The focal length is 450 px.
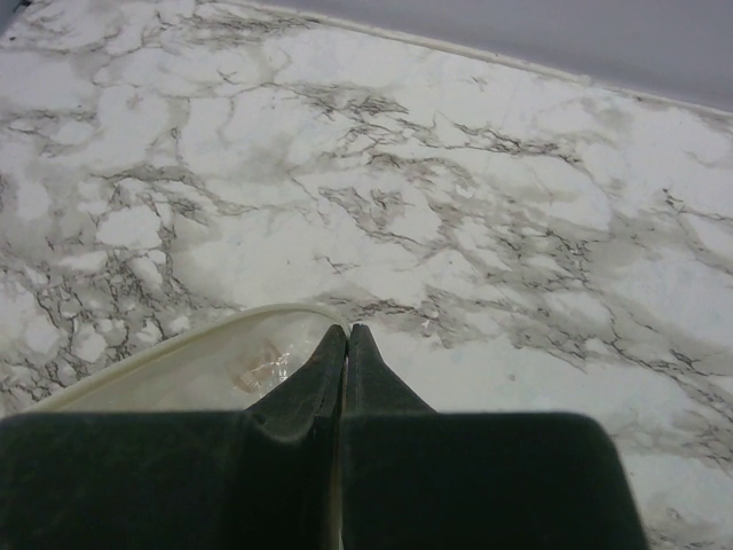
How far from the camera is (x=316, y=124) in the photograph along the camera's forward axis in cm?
38.0

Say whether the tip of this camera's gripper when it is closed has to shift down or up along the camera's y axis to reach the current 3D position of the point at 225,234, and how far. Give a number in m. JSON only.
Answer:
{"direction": "up", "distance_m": 0.053}

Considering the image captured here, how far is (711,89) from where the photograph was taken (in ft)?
1.129

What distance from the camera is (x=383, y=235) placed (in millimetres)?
337

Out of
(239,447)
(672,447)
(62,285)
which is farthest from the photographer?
(62,285)

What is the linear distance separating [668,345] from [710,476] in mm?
78

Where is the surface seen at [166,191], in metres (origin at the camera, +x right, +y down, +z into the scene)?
(-0.169, -0.071, 0.371)

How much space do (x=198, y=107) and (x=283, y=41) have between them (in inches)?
3.97

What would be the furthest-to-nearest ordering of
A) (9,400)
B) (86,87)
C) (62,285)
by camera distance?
(86,87)
(62,285)
(9,400)

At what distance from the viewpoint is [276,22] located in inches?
16.86

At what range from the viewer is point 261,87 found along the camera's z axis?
0.401m

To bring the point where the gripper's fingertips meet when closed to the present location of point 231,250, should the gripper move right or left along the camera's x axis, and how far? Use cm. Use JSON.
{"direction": "left", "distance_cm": 10.0}

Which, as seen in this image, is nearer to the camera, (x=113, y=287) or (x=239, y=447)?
(x=239, y=447)

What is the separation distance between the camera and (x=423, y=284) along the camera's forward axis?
0.320m

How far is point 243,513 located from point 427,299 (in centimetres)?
28.4

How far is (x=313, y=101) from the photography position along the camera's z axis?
0.389m

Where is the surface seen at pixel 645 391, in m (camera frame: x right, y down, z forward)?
(0.173, 0.072, 0.280)

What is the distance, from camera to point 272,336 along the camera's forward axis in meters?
0.320

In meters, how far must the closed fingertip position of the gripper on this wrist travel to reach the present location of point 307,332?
0.173

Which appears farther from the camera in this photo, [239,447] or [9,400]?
[9,400]

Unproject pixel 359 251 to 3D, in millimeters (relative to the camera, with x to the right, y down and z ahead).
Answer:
(-8, -19, 334)

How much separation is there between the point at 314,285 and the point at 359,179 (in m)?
0.094

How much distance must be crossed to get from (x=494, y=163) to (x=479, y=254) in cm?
7.9

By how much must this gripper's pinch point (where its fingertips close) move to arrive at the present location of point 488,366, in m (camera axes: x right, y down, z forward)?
(0.084, 0.039, 0.146)

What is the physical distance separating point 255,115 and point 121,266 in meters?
0.168

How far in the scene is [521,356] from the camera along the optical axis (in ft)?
0.969

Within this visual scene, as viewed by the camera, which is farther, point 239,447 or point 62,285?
point 62,285
